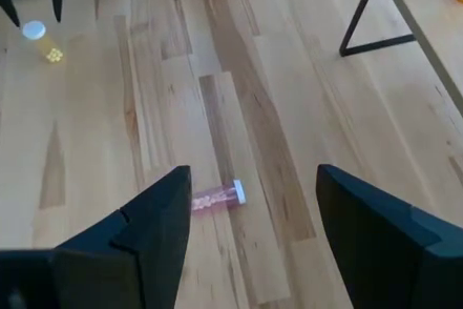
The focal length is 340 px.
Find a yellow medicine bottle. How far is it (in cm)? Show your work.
Position in the image: (35, 34)
Edge pixels: (27, 23), (61, 59)
Size in the image = sqrt((61 - 27)^2 + (59 - 23)^2) = 50 px
Physical size ≈ 6.4 cm
Distance = focal length * physical size / size in the image = 340 * 6.4 / 50 = 43.5 cm
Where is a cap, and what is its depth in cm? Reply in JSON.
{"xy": [237, 182], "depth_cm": 37.6}
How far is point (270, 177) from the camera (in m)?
0.397
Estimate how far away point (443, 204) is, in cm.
37.8
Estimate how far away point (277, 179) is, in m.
0.396
